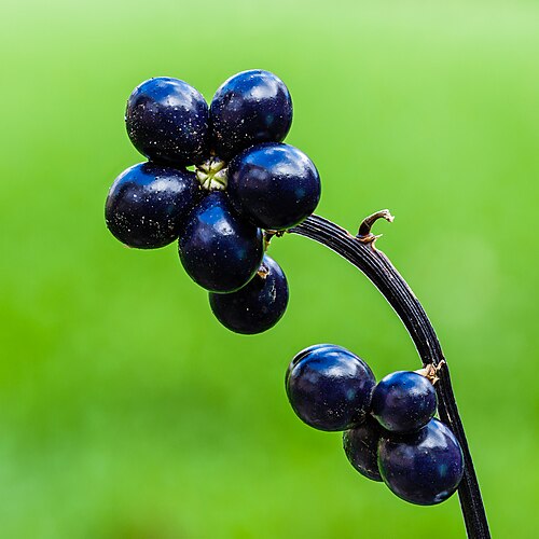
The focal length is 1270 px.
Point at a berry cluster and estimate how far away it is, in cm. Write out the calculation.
Location: (216, 189)
Opposite edges: (185, 83), (252, 331)
Span in the image = sqrt((252 - 185)^2 + (331 - 83)^2) = 257 px
True span: about 2.6 cm
Depth = focal length * true span / span in the image = 1270 * 2.6 / 257 = 12.8 cm
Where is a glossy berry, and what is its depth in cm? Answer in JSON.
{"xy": [219, 246], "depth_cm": 12.6}
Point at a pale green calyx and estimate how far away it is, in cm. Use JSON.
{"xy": [212, 174], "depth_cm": 13.1}
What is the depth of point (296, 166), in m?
0.12
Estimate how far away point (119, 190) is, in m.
0.13
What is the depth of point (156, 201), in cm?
12.8
